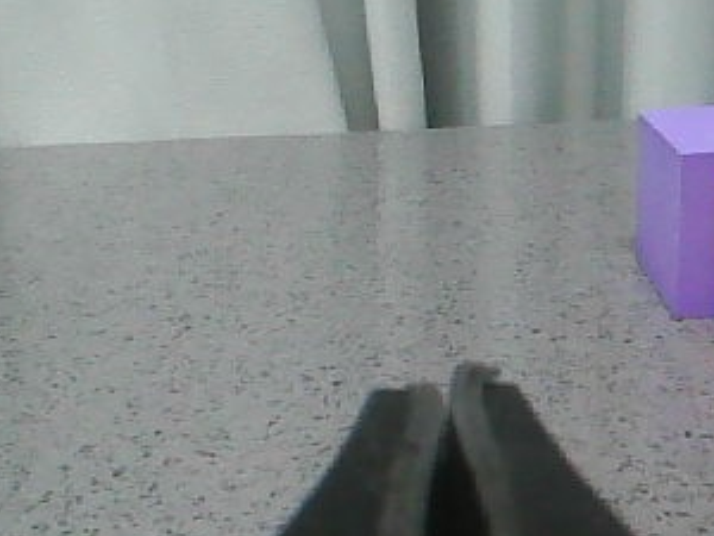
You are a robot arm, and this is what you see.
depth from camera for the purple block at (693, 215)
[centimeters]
38.3 centimetres from the camera.
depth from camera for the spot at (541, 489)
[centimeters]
9.1 centimetres from the camera.
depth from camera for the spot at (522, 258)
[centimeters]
45.8 centimetres from the camera.
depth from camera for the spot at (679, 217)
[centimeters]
38.4 centimetres from the camera.
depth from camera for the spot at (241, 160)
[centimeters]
60.6 centimetres from the camera.
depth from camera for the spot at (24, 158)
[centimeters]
63.4 centimetres from the camera.
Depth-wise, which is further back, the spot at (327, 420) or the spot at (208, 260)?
The spot at (208, 260) is deeper.
